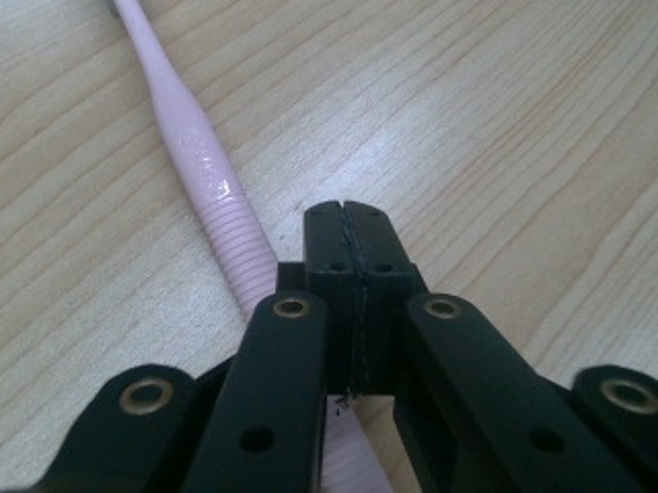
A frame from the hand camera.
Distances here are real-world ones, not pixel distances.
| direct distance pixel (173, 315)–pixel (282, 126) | 61 mm |
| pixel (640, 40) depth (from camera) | 157 mm |
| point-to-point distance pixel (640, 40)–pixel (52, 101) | 192 mm |
